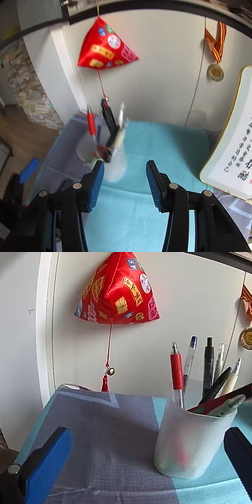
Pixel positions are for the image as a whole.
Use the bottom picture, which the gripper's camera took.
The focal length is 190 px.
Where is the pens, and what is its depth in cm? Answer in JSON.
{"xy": [207, 372], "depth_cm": 19.6}
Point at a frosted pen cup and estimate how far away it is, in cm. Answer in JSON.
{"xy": [189, 442], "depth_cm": 16.1}
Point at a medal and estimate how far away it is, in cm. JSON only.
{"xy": [250, 339], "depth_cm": 51.1}
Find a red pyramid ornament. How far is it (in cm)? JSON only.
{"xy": [118, 294], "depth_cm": 30.7}
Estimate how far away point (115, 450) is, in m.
0.215
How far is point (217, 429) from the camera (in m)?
0.153
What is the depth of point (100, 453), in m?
0.205
